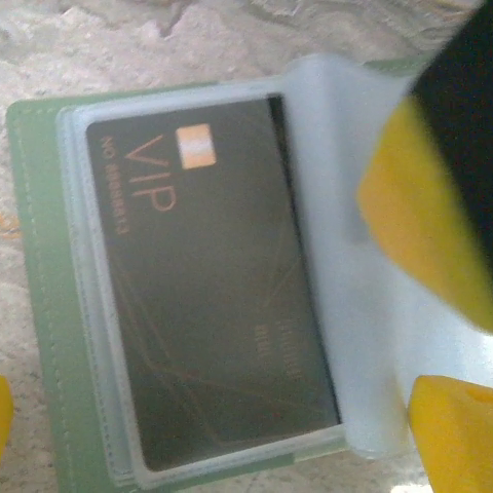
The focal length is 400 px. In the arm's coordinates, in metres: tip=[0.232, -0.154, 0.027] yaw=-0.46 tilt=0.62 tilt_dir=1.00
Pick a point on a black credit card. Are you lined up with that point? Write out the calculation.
Black credit card: pixel (226, 362)
Where the gripper would land if it went straight down: (207, 395)
Gap right in the image ≈ 0.005 m
Gap up in the image ≈ 0.008 m
Image right, in the arm's axes = (cos(yaw), sin(yaw)) = (cos(-0.46), sin(-0.46)) = (0.896, -0.444)
Image up, in the arm's axes = (-sin(yaw), cos(yaw)) = (0.444, 0.896)
Move = gap right · image right + gap up · image up = 0.005 · (0.896, -0.444) + 0.008 · (0.444, 0.896) = (0.008, 0.005) m
Target = tip + move = (0.232, -0.154) + (0.008, 0.005) = (0.240, -0.149) m
Length of the move = √(0.008² + 0.005²) = 0.009 m
Lined up (within 0.02 m)? 0.009 < 0.02, so yes
